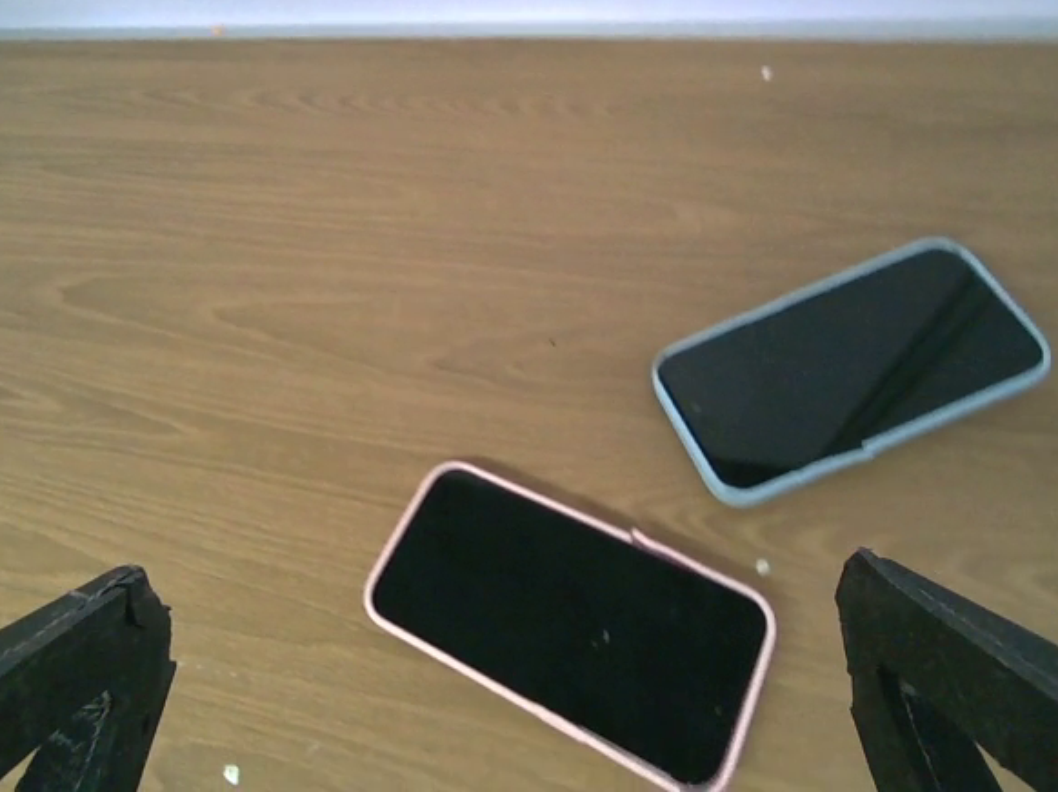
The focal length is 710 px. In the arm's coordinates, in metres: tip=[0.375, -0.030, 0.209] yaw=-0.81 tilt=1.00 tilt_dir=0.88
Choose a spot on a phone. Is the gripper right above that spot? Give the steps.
Phone: pixel (629, 645)
Spot straight below the gripper: (599, 709)
Offset right in the picture ≈ 0.013 m
Offset up in the picture ≈ 0.022 m
Picture right, in the arm's axes = (cos(yaw), sin(yaw)) = (cos(-0.81), sin(-0.81)) = (0.689, -0.724)
Picture up, in the arm's axes = (-sin(yaw), cos(yaw)) = (0.724, 0.689)
Move = offset right * picture right + offset up * picture up = 0.013 * (0.689, -0.724) + 0.022 * (0.724, 0.689) = (0.025, 0.006) m
New position = tip + move = (0.375, -0.030) + (0.025, 0.006) = (0.400, -0.024) m
Length of the move = sqrt(0.025^2 + 0.006^2) = 0.026 m
Lined up (within 0.02 m)? 0.026 >= 0.02, so no
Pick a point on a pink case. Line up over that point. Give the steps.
Pink case: pixel (637, 538)
Spot straight below the gripper: (599, 709)
Offset right in the picture ≈ 0.020 m
Offset up in the picture ≈ 0.061 m
Picture right, in the arm's axes = (cos(yaw), sin(yaw)) = (cos(-0.81), sin(-0.81)) = (0.689, -0.724)
Picture up, in the arm's axes = (-sin(yaw), cos(yaw)) = (0.724, 0.689)
Move = offset right * picture right + offset up * picture up = 0.020 * (0.689, -0.724) + 0.061 * (0.724, 0.689) = (0.058, 0.028) m
New position = tip + move = (0.375, -0.030) + (0.058, 0.028) = (0.433, -0.002) m
Length of the move = sqrt(0.058^2 + 0.028^2) = 0.064 m
Lined up to begin with (within 0.02 m)? 0.064 >= 0.02, so no
